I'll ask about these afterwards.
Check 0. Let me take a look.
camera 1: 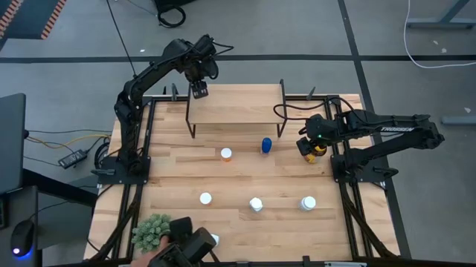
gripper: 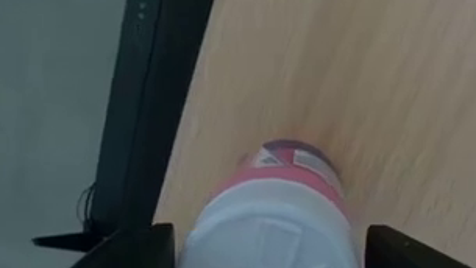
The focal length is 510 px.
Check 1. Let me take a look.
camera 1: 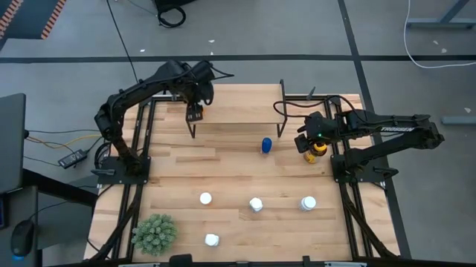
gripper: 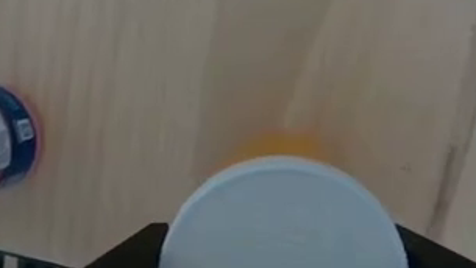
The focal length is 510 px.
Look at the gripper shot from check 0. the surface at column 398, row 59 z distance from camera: 158 mm
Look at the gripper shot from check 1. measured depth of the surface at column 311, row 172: 84 mm
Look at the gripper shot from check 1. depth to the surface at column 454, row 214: 304 mm
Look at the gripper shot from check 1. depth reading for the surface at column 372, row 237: 84 mm
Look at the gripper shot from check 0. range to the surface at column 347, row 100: 163 mm
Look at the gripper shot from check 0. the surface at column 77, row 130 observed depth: 1235 mm
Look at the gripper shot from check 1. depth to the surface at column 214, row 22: 165 mm
